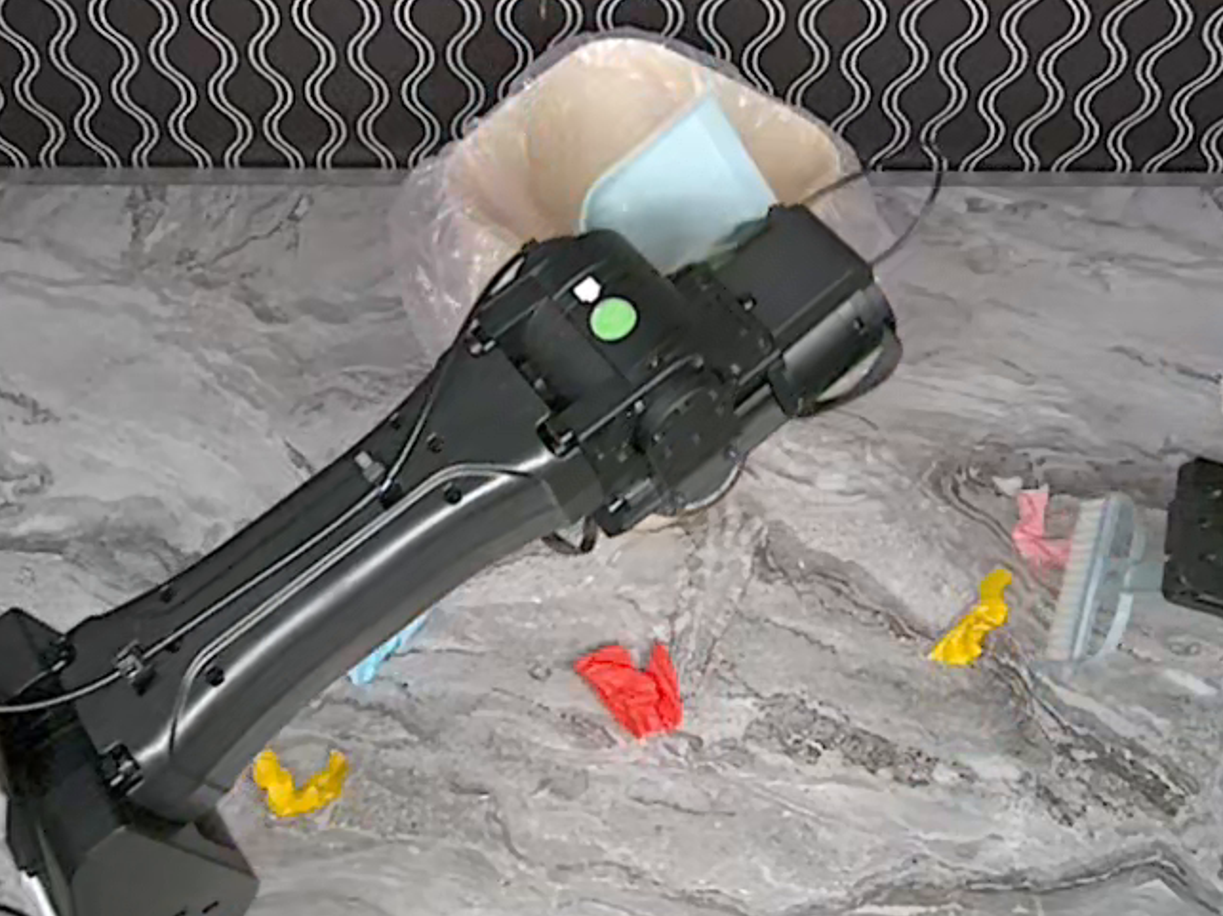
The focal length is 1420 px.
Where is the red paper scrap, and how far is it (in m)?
(642, 694), 0.911 m
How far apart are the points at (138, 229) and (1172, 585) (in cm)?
86.2
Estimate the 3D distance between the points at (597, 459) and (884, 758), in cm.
53.4
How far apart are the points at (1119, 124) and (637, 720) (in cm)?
69.1
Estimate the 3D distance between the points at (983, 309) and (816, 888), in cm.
48.8
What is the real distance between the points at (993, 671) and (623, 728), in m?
0.252
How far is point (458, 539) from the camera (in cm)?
46.3
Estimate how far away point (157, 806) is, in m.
0.444
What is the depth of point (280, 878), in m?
0.860
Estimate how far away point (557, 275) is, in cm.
48.8
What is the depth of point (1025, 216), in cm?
120.8
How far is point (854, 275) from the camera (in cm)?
53.7
